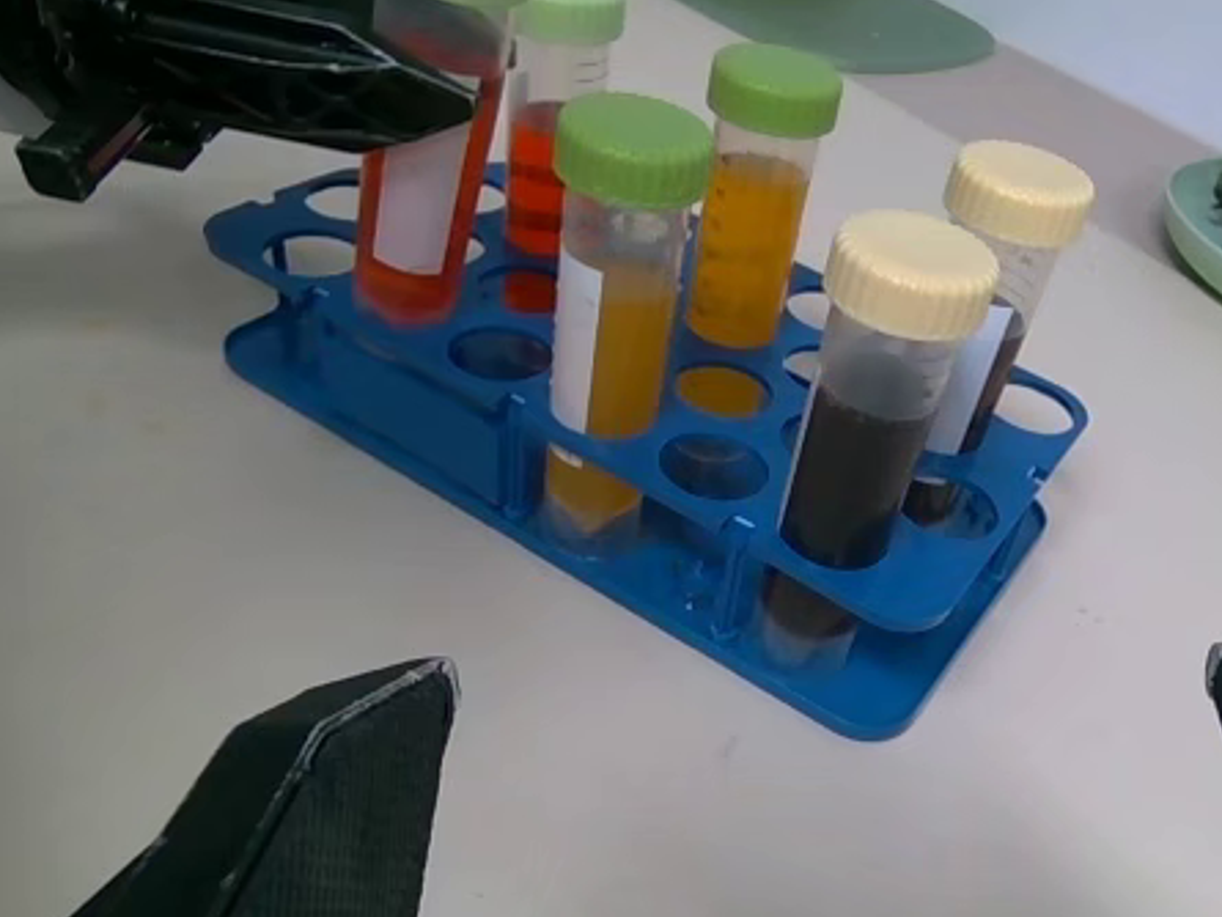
In reality, the matt green cap near (632,152) is 0.034 m wide.
In camera coordinates, the matt green cap near (632,152) has a depth of 0.234 m.
